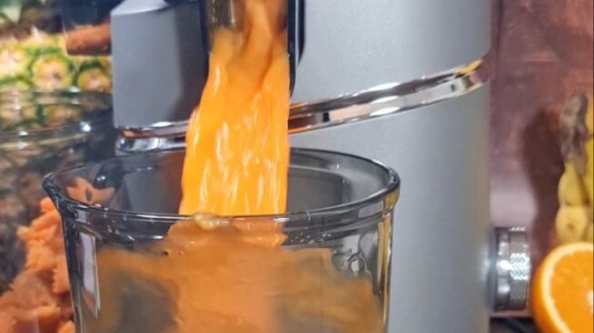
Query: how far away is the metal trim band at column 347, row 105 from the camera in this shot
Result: 0.606 m
